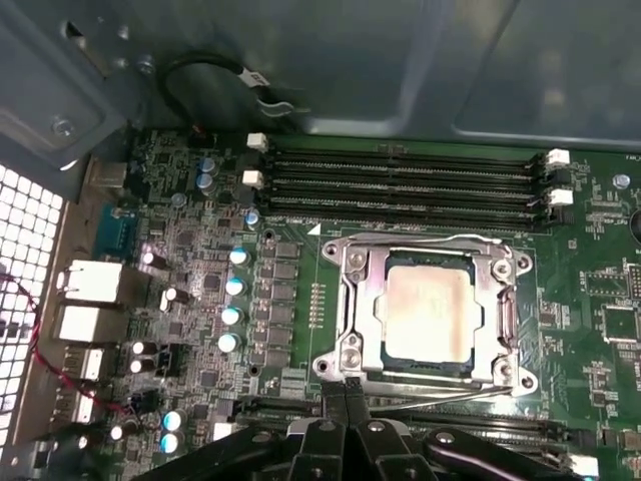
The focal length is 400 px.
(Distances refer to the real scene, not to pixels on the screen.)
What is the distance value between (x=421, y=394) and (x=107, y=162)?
7.13 inches

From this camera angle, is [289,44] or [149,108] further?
[149,108]

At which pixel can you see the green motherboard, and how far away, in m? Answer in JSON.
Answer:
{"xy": [201, 302], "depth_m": 0.195}

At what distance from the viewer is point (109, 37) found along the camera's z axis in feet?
0.477

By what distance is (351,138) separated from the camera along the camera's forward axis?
213mm

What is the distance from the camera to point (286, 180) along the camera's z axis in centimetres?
20.7

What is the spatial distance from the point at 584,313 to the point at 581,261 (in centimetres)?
2.5

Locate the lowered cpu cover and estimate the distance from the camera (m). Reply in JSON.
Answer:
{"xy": [501, 302], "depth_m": 0.184}

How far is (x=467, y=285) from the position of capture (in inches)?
7.28

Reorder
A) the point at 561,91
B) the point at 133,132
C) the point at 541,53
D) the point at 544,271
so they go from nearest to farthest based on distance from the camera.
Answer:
1. the point at 541,53
2. the point at 561,91
3. the point at 544,271
4. the point at 133,132

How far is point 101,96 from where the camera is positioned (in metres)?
0.150

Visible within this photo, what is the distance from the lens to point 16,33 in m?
0.114

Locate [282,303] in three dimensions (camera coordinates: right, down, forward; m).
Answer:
(-0.017, 0.028, 0.192)

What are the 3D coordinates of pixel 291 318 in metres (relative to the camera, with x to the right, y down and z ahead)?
(-0.013, 0.035, 0.188)

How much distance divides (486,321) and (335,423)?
0.101m

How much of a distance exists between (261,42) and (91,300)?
128 millimetres

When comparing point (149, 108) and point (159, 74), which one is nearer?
point (159, 74)

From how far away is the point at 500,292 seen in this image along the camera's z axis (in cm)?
18.6

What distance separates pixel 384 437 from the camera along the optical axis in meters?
0.105
